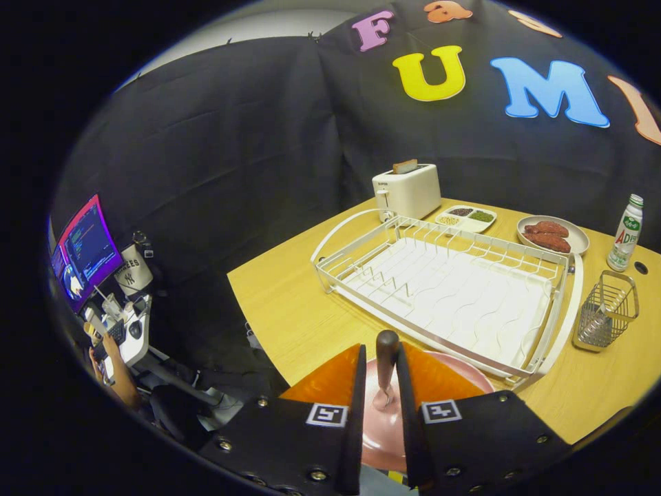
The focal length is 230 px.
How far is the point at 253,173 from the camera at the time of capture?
0.96 metres

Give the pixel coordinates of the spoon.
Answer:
(386, 368)

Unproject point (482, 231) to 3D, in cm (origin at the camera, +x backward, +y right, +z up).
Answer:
(-47.0, 37.4, 5.3)

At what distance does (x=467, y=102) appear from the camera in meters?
0.51

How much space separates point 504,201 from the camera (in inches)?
23.07

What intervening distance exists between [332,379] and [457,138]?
86.3 cm

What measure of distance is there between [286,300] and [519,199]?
774 millimetres

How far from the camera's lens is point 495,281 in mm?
303

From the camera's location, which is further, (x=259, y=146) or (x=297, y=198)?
(x=297, y=198)

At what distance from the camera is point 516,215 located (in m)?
0.51

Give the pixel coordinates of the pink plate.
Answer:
[384, 430]

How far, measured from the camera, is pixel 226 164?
88.3cm

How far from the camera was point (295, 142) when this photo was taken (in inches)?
39.33

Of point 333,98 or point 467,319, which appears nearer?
point 467,319

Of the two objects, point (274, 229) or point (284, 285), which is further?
point (274, 229)

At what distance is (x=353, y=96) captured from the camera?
34.91 inches

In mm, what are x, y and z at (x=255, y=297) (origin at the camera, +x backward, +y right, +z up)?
(-493, -177, -126)

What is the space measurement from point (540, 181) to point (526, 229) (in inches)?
9.62

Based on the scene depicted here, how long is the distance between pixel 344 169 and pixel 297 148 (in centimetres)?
30.9
